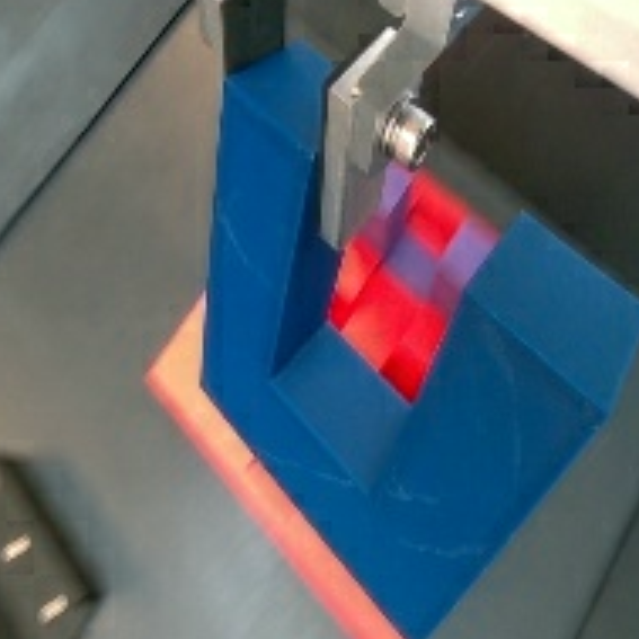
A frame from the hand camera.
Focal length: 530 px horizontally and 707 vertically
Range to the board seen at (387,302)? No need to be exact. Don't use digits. forty-one centimetres
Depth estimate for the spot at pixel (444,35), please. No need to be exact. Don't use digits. ten centimetres
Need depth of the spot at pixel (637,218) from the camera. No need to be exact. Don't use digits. forty-one centimetres
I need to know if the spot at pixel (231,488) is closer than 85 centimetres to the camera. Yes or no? yes
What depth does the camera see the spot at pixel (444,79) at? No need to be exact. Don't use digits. forty-six centimetres
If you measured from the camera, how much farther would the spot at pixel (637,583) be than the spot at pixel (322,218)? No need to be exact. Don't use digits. twenty-six centimetres
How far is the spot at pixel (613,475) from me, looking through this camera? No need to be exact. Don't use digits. forty-two centimetres
